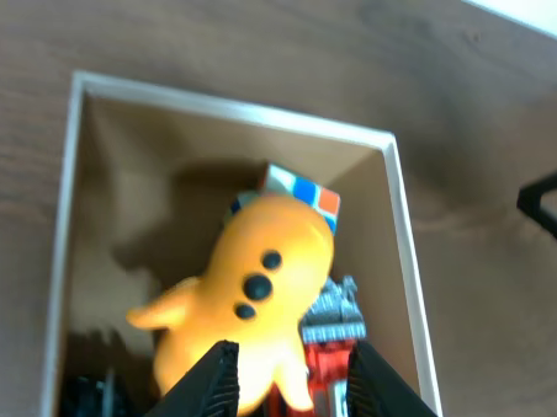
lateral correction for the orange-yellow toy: Left.
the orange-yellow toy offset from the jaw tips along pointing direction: 3 inches.
